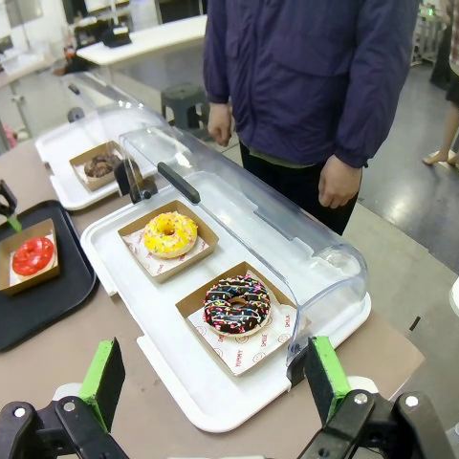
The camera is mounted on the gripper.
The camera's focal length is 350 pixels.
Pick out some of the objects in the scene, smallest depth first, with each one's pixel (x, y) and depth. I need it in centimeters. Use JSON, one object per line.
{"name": "clear plastic display cover", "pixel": [322, 273], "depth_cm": 37.3}
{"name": "white tray", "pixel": [214, 400], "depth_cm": 40.8}
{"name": "chocolate donut with sprinkles", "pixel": [240, 305], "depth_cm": 46.7}
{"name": "cardboard food tray", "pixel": [192, 303], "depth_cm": 49.9}
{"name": "cardboard food tray", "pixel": [161, 271], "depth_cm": 56.3}
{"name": "red donut", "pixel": [32, 256], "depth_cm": 57.4}
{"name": "yellow donut", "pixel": [173, 234], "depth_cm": 59.9}
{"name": "brown chocolate donut", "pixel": [100, 165], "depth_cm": 77.2}
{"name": "cardboard food tray", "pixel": [77, 163], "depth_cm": 81.9}
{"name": "white tray", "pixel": [57, 146], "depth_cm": 92.2}
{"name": "white table", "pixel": [165, 36], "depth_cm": 188.1}
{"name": "gray plastic stool", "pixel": [189, 106], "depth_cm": 246.3}

